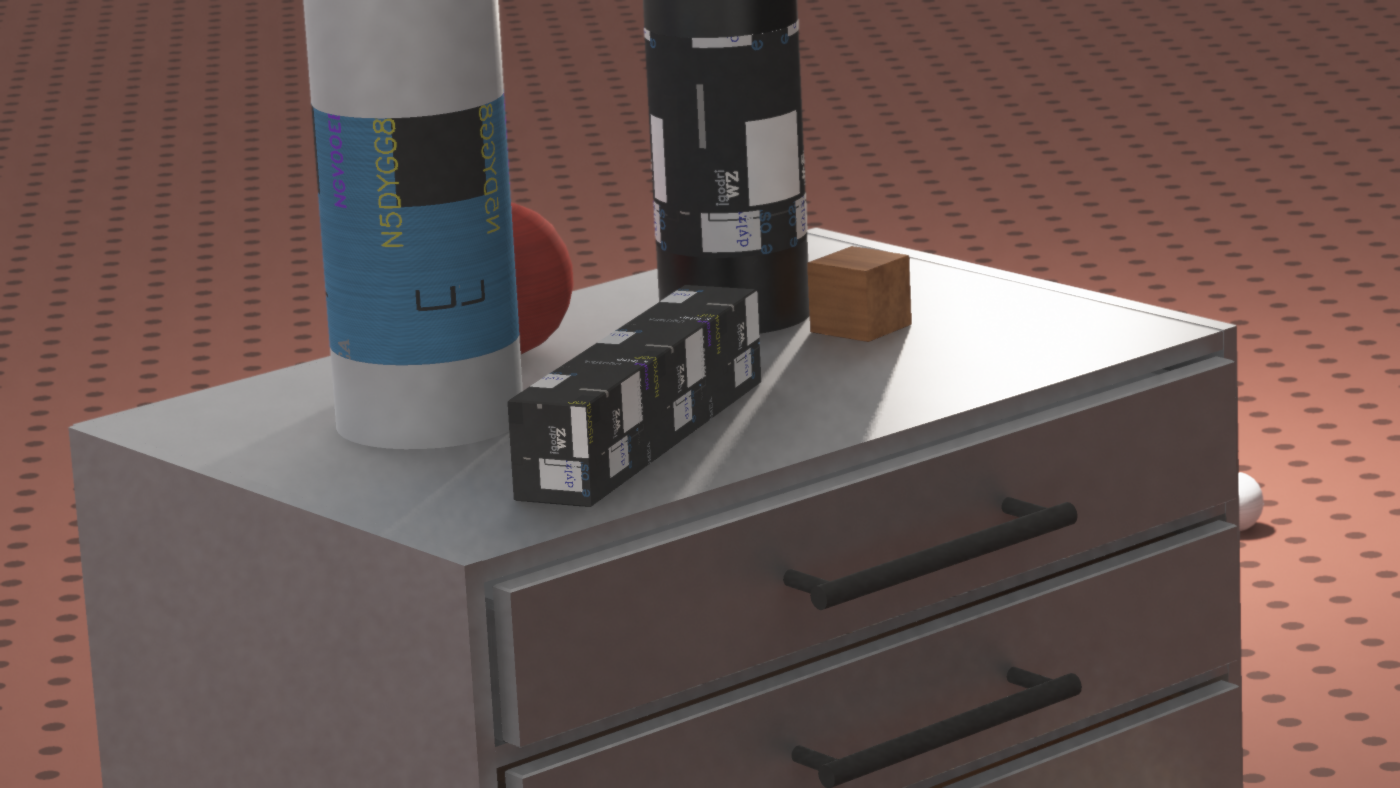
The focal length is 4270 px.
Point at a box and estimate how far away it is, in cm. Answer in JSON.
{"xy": [633, 395], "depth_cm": 188.7}
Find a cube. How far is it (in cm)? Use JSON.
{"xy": [859, 293], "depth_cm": 207.9}
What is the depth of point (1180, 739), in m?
2.090
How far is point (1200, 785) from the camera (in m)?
2.106
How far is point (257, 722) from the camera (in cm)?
193.9
